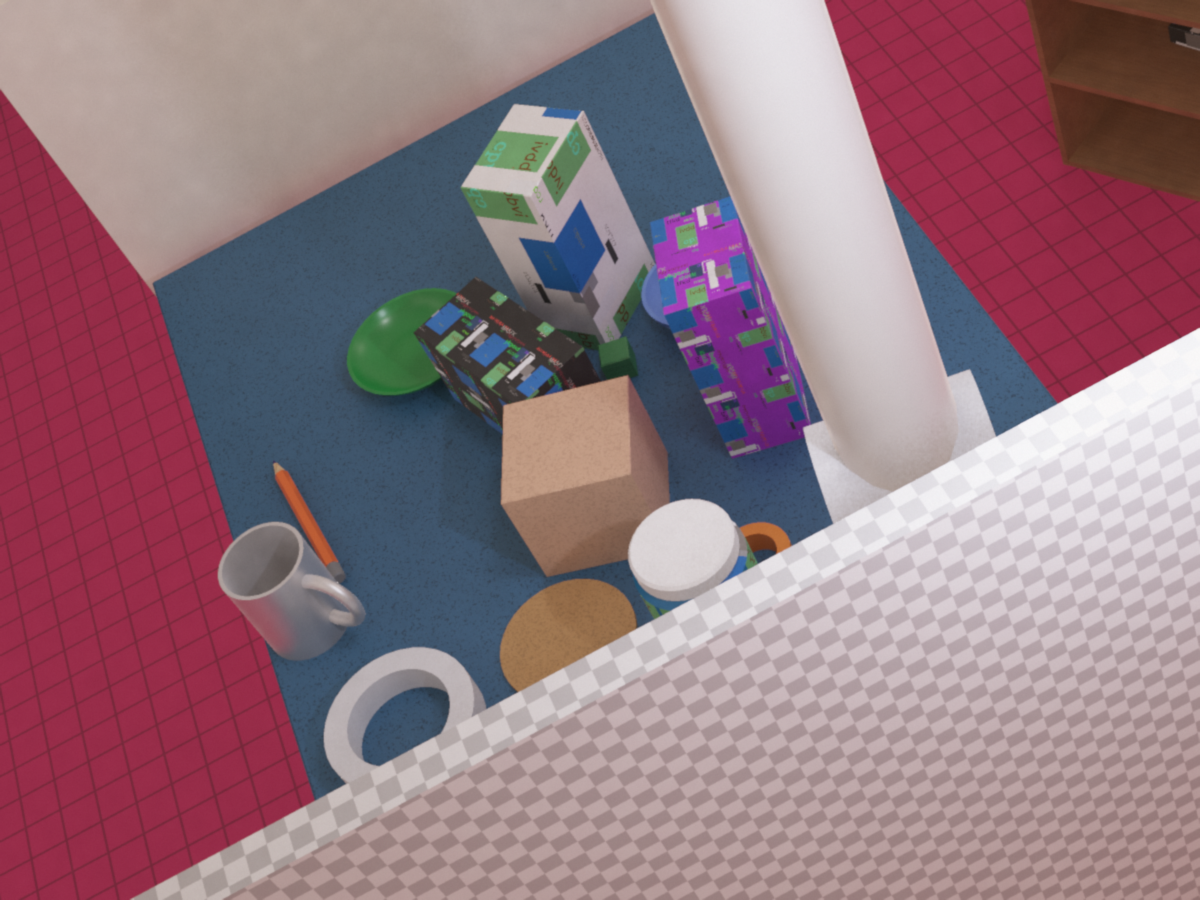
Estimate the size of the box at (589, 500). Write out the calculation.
Real size ≈ 12.4 cm
Endpoints: (563, 391), (604, 563)
Size in pixels = √((604 − 563)² + (563 − 391)²) = 177 px
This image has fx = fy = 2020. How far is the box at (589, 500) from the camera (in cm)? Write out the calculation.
Distance from the camera = focal length × real size / size in pixels = 2020 × 12.4 / 177 = 141.5 cm
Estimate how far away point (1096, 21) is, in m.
2.590
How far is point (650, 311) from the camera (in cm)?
152.6
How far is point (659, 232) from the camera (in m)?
1.377
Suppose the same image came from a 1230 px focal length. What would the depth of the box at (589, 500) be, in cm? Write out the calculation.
Distance from the camera = focal length × real size / size in pixels = 1230 × 12.4 / 177 = 86.2 cm
